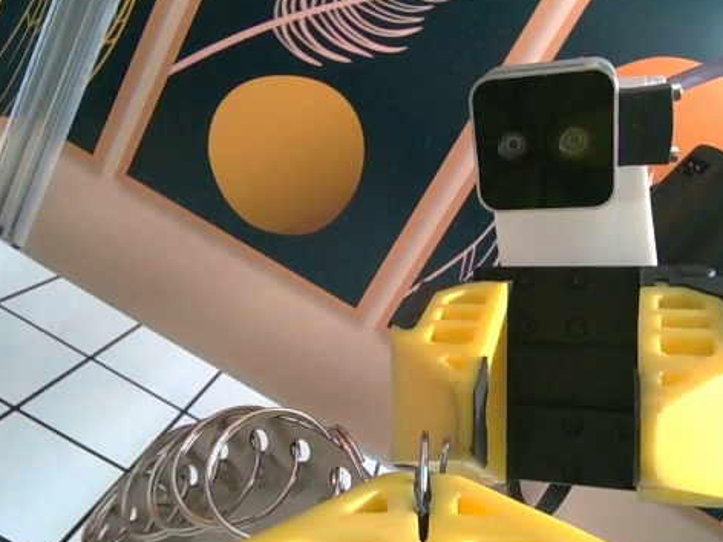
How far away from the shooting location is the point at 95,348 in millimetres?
601

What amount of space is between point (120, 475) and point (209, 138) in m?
0.378

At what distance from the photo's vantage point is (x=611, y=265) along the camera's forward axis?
180 mm

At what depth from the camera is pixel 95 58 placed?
27.21 inches

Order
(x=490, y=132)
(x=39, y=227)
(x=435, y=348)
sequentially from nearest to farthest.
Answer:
(x=435, y=348) < (x=490, y=132) < (x=39, y=227)

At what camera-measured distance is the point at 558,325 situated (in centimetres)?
18.5

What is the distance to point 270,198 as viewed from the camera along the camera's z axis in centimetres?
70.6

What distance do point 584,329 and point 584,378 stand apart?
0.015 meters

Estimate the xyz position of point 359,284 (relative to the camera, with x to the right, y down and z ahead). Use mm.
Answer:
(-1, 16, 716)

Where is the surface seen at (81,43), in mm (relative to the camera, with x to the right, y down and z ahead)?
(-298, -243, 675)

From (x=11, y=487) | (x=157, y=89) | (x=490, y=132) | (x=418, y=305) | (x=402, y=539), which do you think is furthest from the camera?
(x=157, y=89)

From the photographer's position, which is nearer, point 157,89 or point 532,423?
point 532,423

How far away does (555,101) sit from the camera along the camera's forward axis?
17.7cm

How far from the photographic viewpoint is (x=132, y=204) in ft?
2.401

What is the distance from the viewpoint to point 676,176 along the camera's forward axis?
248 millimetres

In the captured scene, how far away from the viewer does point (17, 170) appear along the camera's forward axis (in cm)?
71.5

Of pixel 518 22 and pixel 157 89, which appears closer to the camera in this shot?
pixel 518 22

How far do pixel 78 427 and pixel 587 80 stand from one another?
47.8cm

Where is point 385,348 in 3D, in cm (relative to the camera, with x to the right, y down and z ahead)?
(3.0, 9.3, 72.9)

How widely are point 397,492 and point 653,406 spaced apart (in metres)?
0.055

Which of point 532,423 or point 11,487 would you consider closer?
point 532,423

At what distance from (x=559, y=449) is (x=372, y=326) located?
54.7 centimetres

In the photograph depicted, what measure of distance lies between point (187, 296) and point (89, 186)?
16.9cm
